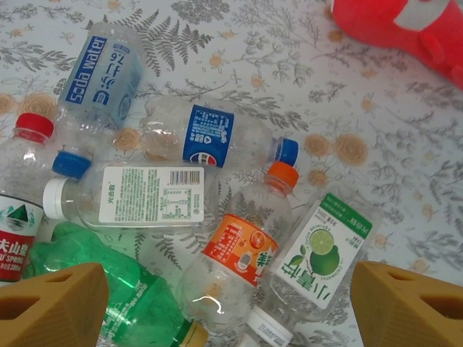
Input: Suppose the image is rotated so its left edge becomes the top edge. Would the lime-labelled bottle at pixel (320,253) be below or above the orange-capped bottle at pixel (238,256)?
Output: below
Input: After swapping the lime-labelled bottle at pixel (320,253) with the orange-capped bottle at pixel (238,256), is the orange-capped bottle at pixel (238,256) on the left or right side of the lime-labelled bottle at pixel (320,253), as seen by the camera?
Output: right
